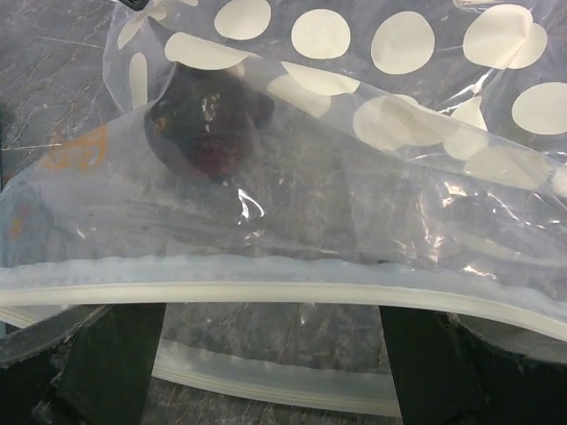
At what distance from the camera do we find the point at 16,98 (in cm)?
22.5

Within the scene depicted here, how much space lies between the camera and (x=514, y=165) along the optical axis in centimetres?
18.6

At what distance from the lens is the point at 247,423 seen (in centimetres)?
14.1

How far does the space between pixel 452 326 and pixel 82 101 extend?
21.5 centimetres

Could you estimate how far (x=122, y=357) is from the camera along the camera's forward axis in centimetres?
10.2

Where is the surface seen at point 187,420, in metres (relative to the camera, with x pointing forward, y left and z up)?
(0.143, 0.034, -0.074)

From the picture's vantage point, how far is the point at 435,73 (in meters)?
0.21

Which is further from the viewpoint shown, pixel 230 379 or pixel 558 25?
pixel 558 25

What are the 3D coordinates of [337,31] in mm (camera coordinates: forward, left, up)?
(220, -29, 97)

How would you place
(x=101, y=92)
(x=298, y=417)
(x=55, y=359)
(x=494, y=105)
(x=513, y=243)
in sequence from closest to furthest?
(x=55, y=359)
(x=298, y=417)
(x=513, y=243)
(x=494, y=105)
(x=101, y=92)

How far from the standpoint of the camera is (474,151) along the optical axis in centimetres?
18.8

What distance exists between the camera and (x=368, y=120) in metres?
0.18

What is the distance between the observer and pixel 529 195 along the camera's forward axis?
17.9 centimetres

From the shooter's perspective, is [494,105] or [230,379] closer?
[230,379]

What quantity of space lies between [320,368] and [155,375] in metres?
0.06

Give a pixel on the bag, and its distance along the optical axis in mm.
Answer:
[407, 176], 177 mm

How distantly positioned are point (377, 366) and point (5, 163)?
0.20 m

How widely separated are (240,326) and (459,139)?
0.426ft
